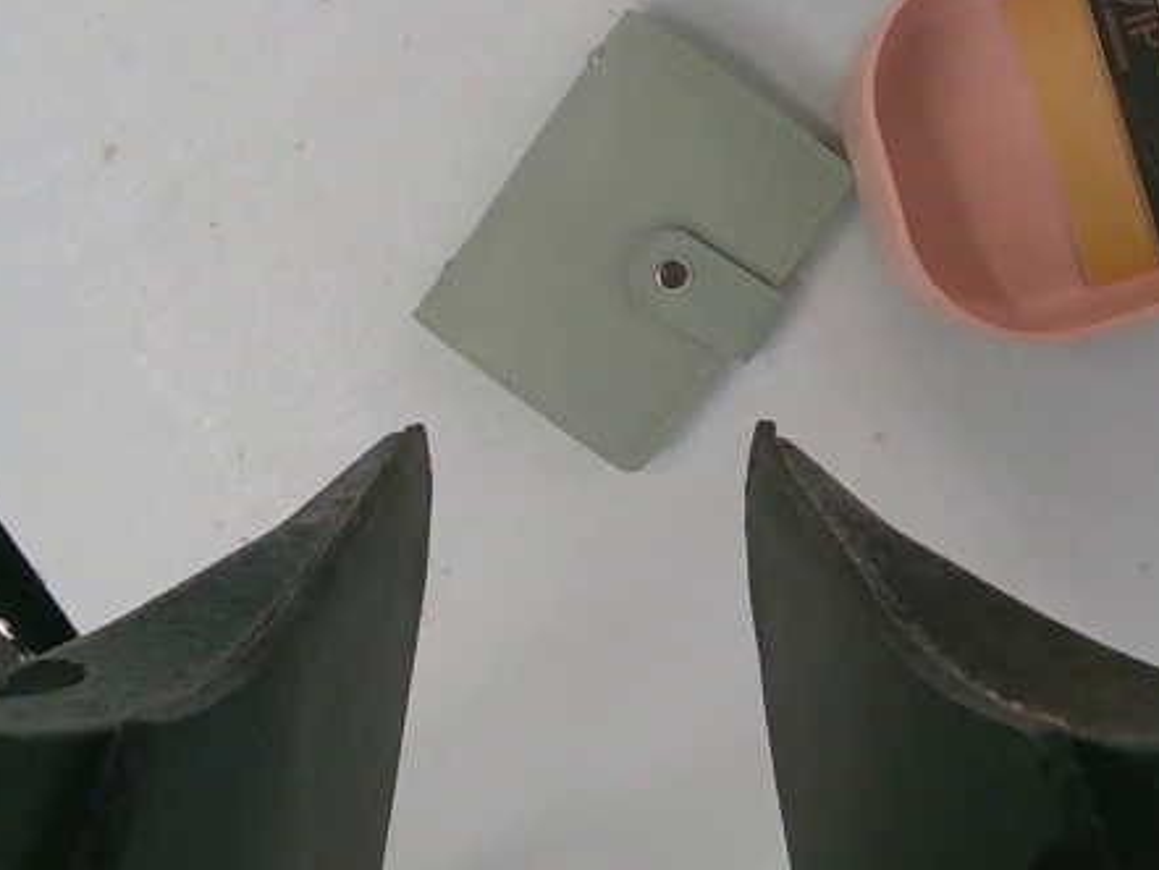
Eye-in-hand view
Q: How broad is the wallet located at (x=596, y=431)? Use m. Answer in a sentence.
A: A grasp on the wallet located at (x=596, y=431) requires a jaw opening of about 0.083 metres.
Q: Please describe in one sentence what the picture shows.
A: A green wallet-like item with a snap closure lies on a white surface beside a pink container holding some flat items, with two dark gripper fingers in the foreground.
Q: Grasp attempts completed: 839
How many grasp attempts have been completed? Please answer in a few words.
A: 839 grasp attempts
Q: Distance of the wallet located at (x=596, y=431) relative to the yellow card located at (x=1065, y=132)? Use m. Answer in a sentence.
A: The direct distance between the yellow card located at (x=1065, y=132) and the wallet located at (x=596, y=431) works out to 0.156 metres.
Q: i need the depth for the wallet located at (x=596, y=431)
Use m. Answer in a sentence.
A: Measured from the camera, the wallet located at (x=596, y=431) is 0.309 metres away.
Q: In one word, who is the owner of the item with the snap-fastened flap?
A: Unknown
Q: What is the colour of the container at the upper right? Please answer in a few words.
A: Pink
